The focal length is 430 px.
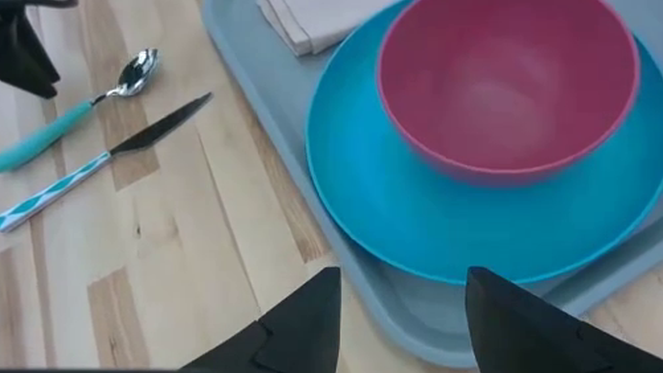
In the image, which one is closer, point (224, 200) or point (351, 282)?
point (351, 282)

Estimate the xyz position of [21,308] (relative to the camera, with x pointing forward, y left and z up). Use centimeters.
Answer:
(37.7, 26.2, -10.4)

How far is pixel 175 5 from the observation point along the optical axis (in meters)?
0.50

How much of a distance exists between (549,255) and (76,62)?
51.2cm

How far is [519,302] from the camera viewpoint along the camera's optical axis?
8.1 cm

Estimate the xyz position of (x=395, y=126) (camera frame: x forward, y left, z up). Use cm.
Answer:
(26.1, -3.9, 3.6)

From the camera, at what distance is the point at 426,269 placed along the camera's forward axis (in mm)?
279

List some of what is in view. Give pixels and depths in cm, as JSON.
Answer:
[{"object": "pink bowl", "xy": [507, 72], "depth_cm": 31.9}]

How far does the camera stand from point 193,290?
34.3 cm

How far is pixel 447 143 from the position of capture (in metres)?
0.32

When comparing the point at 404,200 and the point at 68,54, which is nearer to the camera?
the point at 404,200

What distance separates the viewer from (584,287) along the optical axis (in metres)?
0.26

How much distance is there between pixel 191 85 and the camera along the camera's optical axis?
1.434 feet

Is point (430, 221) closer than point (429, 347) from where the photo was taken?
No

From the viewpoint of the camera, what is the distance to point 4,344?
1.204 feet

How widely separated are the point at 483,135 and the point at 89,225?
34.5cm

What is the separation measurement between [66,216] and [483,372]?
1.371 feet

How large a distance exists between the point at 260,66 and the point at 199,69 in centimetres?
6.7
